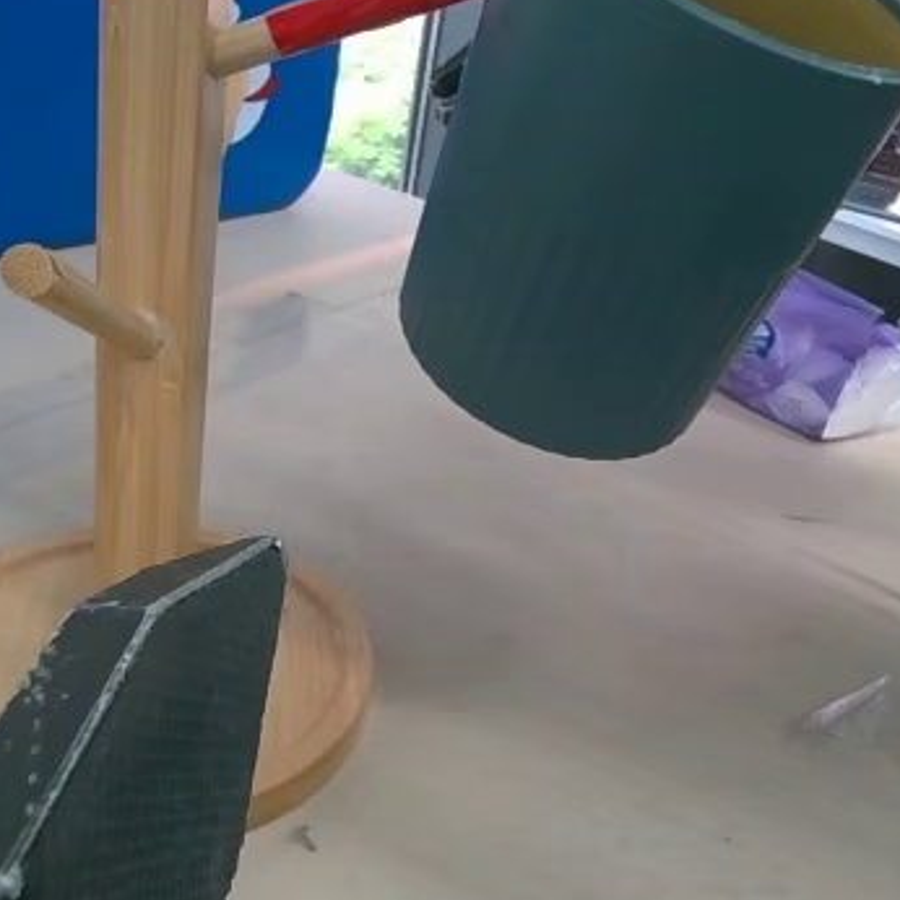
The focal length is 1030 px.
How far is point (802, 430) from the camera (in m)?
0.54
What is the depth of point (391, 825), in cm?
24.1
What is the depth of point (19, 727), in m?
0.06
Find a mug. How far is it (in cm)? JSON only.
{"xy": [688, 76], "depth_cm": 17.6}
